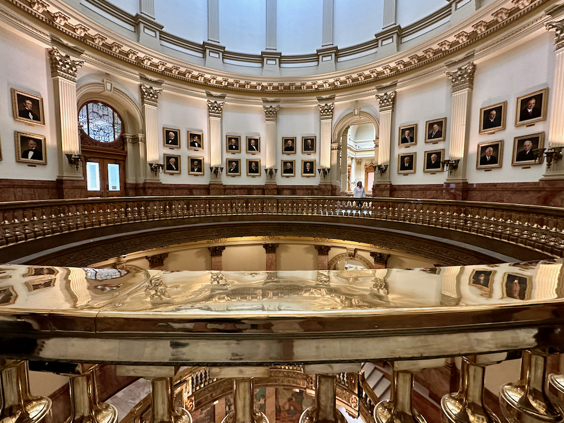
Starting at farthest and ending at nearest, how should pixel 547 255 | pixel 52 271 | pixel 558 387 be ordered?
pixel 547 255, pixel 52 271, pixel 558 387

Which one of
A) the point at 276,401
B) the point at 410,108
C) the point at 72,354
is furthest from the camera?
the point at 410,108

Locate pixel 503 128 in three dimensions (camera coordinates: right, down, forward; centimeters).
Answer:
(780, -291, 951)

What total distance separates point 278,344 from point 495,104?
1252 cm

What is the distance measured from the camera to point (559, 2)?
7.68 m

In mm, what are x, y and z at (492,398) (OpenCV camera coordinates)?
(1802, 1602, 2334)

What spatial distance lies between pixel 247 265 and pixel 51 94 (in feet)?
31.3

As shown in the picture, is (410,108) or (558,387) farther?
(410,108)

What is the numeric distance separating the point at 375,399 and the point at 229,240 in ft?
32.9

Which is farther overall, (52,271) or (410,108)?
(410,108)

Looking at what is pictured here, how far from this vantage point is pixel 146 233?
7.79m

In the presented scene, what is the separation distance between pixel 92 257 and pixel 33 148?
5.62 metres

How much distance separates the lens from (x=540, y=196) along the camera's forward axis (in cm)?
815

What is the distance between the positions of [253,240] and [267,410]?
9.31 m

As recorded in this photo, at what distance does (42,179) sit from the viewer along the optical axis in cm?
931

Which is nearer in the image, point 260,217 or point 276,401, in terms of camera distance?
point 276,401

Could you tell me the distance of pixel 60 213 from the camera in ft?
20.5

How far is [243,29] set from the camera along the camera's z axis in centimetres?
1547

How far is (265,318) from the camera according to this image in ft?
2.61

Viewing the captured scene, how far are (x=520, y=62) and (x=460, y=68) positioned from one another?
78.7 inches

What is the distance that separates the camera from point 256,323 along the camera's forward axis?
80 cm

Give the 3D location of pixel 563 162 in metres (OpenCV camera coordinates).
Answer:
(8.02, -1.39, 7.71)

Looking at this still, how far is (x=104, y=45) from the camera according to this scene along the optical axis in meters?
10.8
